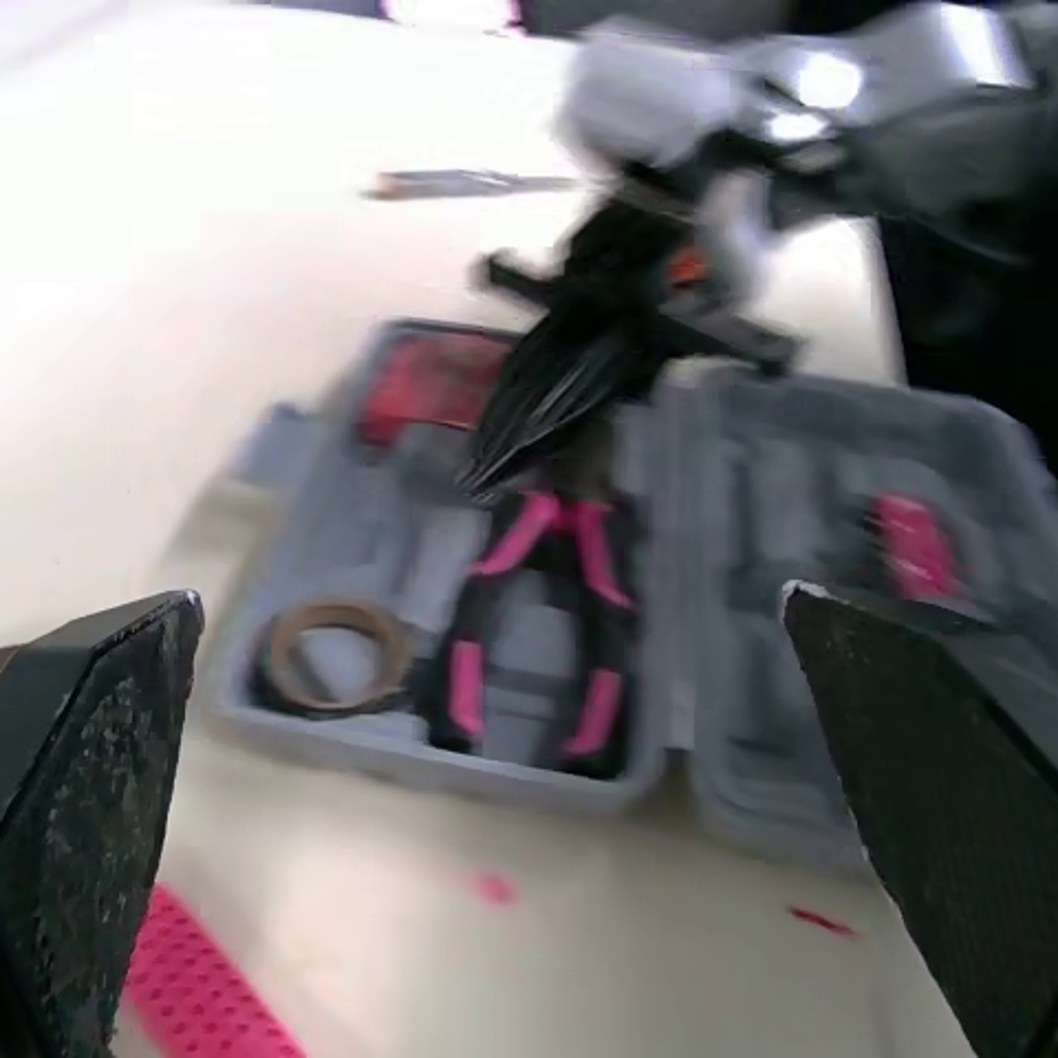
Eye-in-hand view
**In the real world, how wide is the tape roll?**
4.6 cm

